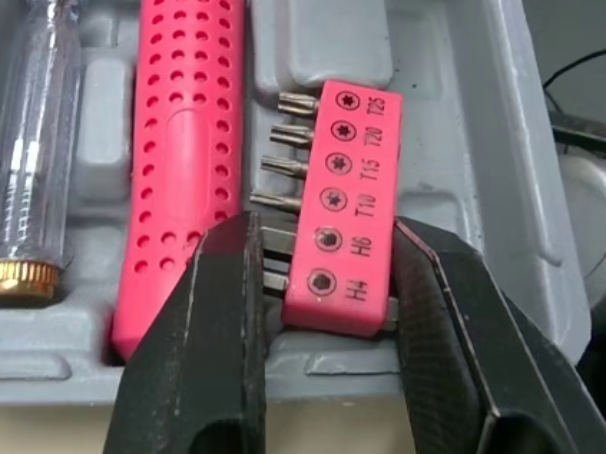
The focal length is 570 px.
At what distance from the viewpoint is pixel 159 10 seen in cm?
11.1

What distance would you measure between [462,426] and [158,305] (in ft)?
0.17

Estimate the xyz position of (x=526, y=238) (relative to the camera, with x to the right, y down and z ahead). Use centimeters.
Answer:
(4.3, 0.2, 10.8)

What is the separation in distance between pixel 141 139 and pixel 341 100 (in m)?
0.04

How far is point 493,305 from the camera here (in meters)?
0.07

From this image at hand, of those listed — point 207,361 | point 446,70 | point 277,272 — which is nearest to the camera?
point 207,361

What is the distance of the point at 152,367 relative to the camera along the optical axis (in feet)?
0.20

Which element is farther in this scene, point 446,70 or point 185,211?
point 446,70

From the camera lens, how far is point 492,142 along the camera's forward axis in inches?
4.74

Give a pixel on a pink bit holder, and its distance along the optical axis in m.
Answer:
[337, 208], 0.094 m

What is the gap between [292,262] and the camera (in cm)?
9.0

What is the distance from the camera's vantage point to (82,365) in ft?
0.28

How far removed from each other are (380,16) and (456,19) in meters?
0.02

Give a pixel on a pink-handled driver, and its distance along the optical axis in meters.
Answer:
(188,115), 0.102 meters

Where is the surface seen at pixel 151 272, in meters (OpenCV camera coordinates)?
(-0.025, 0.008, 0.092)

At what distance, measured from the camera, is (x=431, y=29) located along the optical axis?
0.450ft

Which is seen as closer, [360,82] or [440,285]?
[440,285]

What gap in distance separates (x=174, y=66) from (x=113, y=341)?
5.2 cm

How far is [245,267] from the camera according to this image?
7.2 centimetres

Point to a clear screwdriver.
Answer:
(30, 158)
